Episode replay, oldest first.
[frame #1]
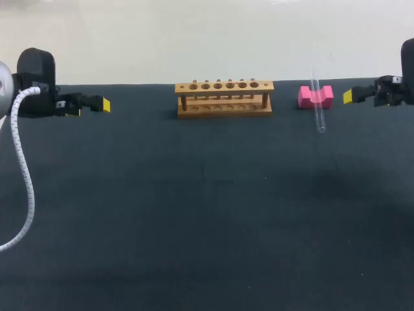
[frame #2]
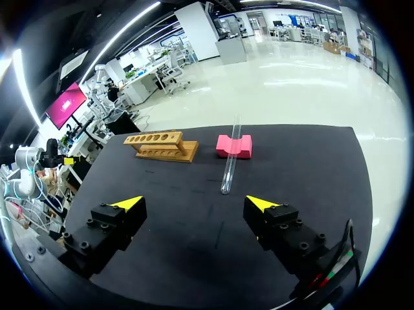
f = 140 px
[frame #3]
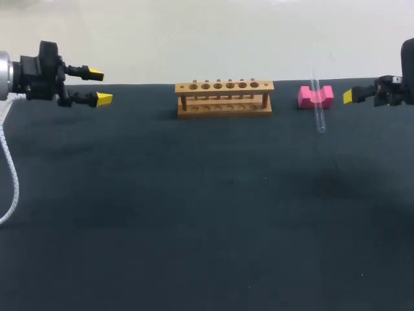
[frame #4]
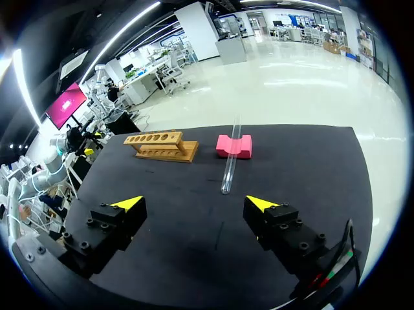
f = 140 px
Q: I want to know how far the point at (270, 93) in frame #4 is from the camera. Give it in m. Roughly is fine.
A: Looks like 1.72 m.
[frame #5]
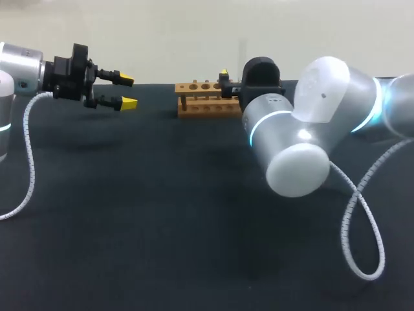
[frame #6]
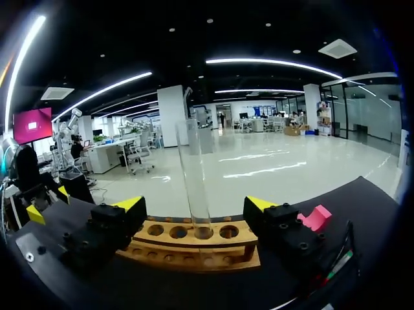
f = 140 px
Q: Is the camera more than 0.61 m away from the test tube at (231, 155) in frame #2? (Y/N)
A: N.
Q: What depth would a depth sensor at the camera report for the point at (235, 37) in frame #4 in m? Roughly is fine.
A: 2.60 m, roughly.
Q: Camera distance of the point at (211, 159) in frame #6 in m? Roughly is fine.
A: 3.30 m.
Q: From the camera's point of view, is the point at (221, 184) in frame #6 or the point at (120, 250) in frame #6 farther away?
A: The point at (221, 184) in frame #6 is deeper.
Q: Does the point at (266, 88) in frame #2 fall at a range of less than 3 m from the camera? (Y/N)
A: Y.
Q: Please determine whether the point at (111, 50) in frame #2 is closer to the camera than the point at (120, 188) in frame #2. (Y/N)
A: N.
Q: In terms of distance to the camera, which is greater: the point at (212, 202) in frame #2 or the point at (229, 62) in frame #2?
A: It would be the point at (229, 62) in frame #2.
